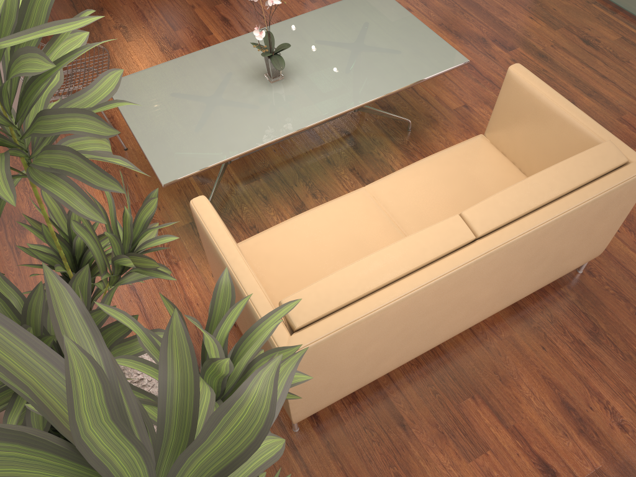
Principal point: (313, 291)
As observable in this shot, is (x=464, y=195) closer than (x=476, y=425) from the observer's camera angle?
No

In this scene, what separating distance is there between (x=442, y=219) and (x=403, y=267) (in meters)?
0.76

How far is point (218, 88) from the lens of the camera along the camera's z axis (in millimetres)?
3065

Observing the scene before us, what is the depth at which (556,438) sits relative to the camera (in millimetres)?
2484

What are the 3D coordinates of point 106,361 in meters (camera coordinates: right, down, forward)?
(-0.23, 0.08, 0.61)

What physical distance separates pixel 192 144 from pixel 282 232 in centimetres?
69

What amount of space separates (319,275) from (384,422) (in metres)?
0.75

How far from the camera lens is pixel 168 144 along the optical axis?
2.83 metres

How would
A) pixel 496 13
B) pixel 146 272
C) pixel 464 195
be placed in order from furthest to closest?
pixel 496 13 > pixel 464 195 > pixel 146 272

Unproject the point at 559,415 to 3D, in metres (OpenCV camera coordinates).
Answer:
(1.14, 0.57, 2.54)

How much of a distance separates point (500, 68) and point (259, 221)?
217cm

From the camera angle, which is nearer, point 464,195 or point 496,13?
point 464,195

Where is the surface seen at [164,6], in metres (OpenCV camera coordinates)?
(-1.25, -2.39, 4.58)

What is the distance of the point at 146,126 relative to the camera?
115 inches

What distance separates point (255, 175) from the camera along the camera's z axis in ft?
11.4

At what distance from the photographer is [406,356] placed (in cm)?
245

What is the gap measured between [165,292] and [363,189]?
1.21m

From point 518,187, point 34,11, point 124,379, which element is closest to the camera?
point 124,379

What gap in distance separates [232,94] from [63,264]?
159 cm

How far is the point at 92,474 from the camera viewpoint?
0.63 m

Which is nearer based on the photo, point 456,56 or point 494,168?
point 494,168

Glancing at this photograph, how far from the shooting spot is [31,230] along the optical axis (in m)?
1.75

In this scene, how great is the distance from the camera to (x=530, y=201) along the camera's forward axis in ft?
7.15
